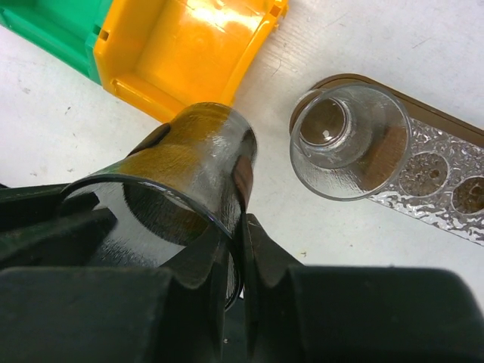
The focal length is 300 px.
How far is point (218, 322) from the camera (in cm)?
7.6
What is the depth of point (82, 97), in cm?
34.6
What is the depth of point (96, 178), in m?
0.103
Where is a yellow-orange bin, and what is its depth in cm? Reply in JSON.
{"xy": [169, 56], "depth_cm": 31.7}
